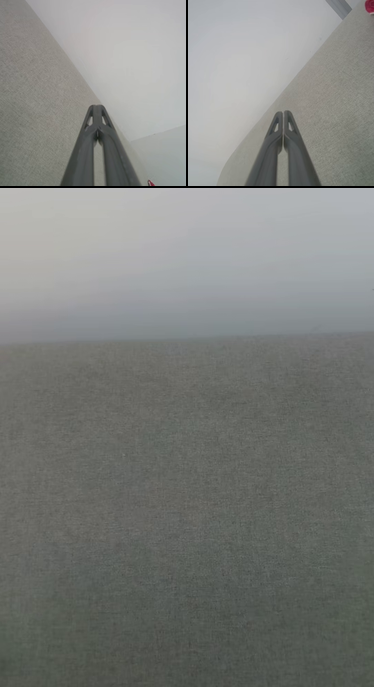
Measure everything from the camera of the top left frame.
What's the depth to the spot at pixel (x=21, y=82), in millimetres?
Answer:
About 202 millimetres.
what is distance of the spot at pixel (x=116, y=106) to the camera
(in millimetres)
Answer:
About 712 millimetres.
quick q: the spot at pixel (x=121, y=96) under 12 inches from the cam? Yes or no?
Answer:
No.
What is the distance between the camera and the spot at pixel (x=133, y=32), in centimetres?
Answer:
About 49.5 centimetres.
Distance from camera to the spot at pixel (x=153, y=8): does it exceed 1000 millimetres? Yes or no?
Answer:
No.
